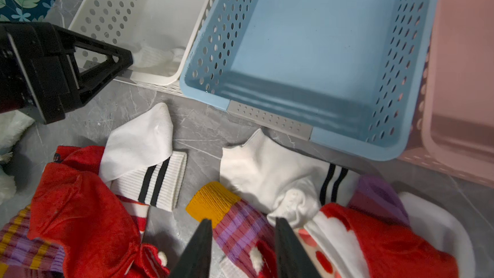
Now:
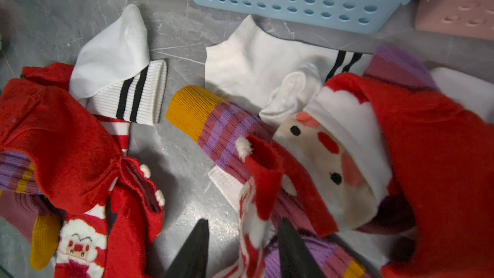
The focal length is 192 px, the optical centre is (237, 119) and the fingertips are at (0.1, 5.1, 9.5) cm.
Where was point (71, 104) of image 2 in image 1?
[100, 188]
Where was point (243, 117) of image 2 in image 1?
[254, 220]
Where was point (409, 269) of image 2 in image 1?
out of view
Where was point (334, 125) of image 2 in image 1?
[328, 247]
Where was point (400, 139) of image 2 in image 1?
[378, 266]
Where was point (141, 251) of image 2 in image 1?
out of view
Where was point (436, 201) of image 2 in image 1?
out of view
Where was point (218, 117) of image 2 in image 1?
[232, 218]
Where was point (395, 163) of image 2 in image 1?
out of view
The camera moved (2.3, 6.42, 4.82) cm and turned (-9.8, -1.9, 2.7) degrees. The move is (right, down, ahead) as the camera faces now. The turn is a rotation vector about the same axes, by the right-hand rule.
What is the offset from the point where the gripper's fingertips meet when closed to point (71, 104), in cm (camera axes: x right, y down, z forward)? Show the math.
In image 1: (100, 188)
Lens distortion: small, but non-square pixels can throw off triangulation
Depth by eye ≈ 21.8 cm
Right of the camera ≈ -19.0 cm
Down from the camera ≈ -1.7 cm
From the fingertips = (right, down, depth) − fingertips = (-19.0, -1.7, 21.8) − (0.1, 5.1, 9.5) = (-19.1, -6.8, 12.3) cm
Between the fingers? no
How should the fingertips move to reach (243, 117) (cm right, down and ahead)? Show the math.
In image 1: (254, 220)
Lens distortion: small, but non-square pixels can throw off triangulation
Depth by eye ≈ 16.8 cm
Right of the camera = (x − centre x) × depth / focal length = (243 − 237) × 16.8 / 192 = 0.5 cm
Down from the camera = (y − centre y) × depth / focal length = (117 − 119) × 16.8 / 192 = -0.2 cm
From the fingertips = (right, down, depth) − fingertips = (0.5, -0.2, 16.8) − (0.1, 5.1, 9.5) = (0.4, -5.3, 7.3) cm
Between the fingers? no
